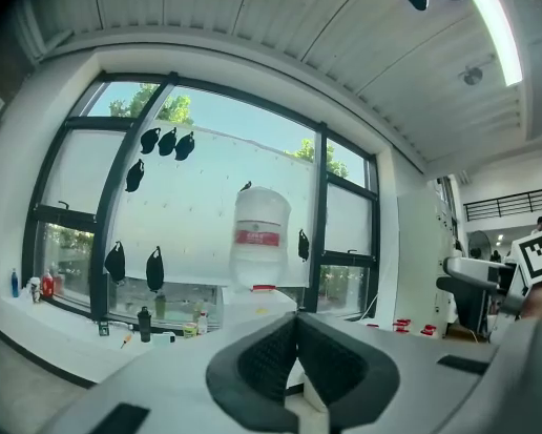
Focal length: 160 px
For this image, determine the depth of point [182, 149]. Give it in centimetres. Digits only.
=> 127.3
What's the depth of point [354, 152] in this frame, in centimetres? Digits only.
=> 193.3
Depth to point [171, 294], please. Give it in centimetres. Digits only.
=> 104.5
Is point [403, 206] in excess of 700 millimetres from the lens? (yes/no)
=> Yes.
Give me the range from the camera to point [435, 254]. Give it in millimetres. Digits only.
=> 1010
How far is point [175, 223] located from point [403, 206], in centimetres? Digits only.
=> 225.8
